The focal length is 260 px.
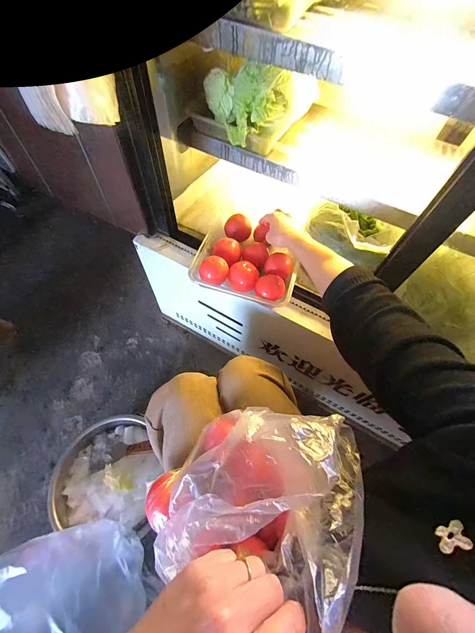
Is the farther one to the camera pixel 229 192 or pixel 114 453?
pixel 229 192

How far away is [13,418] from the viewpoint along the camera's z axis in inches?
33.14

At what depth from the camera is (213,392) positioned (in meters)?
0.457

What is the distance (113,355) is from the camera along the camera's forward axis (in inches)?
37.89

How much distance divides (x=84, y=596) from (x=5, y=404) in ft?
2.110

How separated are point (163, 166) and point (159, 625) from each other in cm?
65.9

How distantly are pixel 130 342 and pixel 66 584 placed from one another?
2.158 feet

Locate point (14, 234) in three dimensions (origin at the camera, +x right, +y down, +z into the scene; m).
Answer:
(-1.010, -0.371, 1.168)

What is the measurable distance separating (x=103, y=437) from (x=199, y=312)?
47.2cm

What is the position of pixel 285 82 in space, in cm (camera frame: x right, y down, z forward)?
(8.9, -43.5, 48.0)

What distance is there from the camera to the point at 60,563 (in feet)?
1.604

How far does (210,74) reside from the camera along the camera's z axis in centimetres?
55.1

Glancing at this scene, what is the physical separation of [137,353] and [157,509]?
0.696 meters

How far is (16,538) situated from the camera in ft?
2.308

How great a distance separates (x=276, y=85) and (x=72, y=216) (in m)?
1.115

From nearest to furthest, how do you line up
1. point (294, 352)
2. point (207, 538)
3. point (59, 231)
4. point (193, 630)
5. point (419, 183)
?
point (193, 630) < point (207, 538) < point (294, 352) < point (419, 183) < point (59, 231)

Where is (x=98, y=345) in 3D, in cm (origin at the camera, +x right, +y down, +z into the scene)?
(-52.9, 11.2, 98.3)

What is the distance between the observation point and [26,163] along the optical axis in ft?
3.581

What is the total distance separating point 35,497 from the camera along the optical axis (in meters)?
0.743

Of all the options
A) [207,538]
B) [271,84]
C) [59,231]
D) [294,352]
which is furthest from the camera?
[59,231]

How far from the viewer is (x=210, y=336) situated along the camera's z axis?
929 millimetres

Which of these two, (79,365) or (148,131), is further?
(79,365)

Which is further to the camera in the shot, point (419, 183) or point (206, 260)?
point (419, 183)
